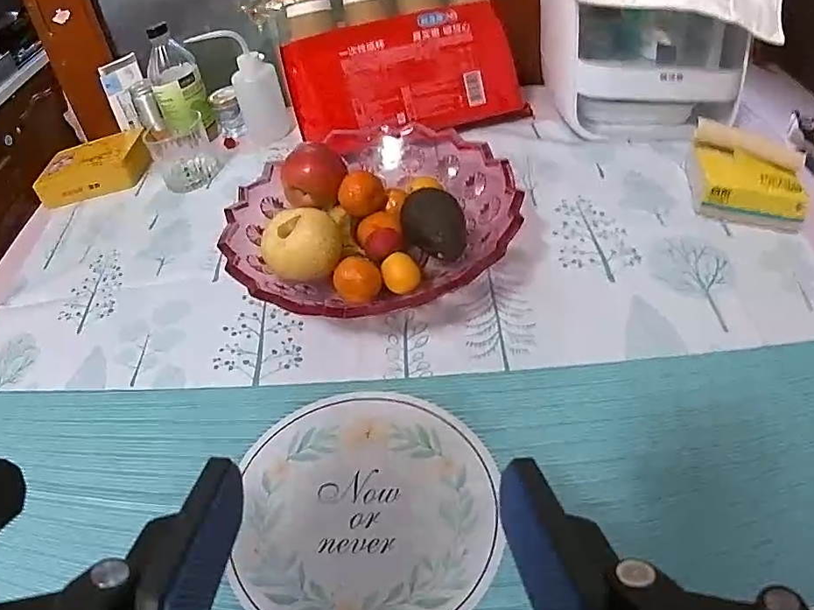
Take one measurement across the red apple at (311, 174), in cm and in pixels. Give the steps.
Physical size ≈ 6.1 cm
Edge pixels: (281, 173), (343, 177)
Apparent size = √((343 − 281)² + (177 − 173)²) = 62 px
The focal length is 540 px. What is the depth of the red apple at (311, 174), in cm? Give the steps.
Depth = focal length × physical size / apparent size = 540 × 6.1 / 62 = 53.1 cm
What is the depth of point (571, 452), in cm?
36.3
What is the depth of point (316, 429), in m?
0.410
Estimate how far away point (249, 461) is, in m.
0.400
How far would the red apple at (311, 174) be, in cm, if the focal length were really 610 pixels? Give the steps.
Depth = focal length × physical size / apparent size = 610 × 6.1 / 62 = 60.0 cm
